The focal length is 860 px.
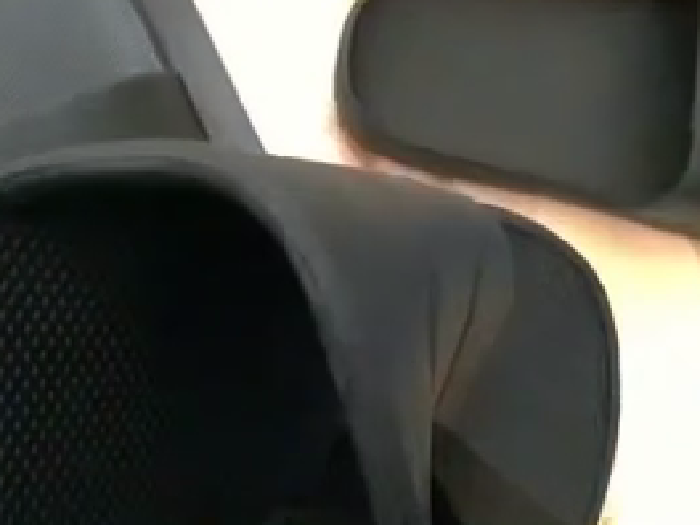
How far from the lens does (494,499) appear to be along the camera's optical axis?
0.268 feet

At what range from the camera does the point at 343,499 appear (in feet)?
0.264

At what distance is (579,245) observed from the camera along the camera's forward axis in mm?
385

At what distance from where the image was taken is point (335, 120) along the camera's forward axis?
0.391 meters

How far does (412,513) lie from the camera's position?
0.250 feet

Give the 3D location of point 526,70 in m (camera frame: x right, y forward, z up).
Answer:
(0.073, 0.364, 0.079)

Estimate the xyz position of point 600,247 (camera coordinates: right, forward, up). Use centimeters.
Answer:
(11.1, 38.4, 0.6)

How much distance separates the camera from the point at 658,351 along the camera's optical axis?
1.237 ft

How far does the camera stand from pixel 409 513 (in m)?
0.076

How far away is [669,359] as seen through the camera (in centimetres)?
37.6

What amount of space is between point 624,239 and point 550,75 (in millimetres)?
80

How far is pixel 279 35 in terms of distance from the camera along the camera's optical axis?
397 millimetres

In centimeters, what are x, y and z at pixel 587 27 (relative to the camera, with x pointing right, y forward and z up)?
(10.0, 37.1, 9.8)

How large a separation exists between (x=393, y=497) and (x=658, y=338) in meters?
0.330
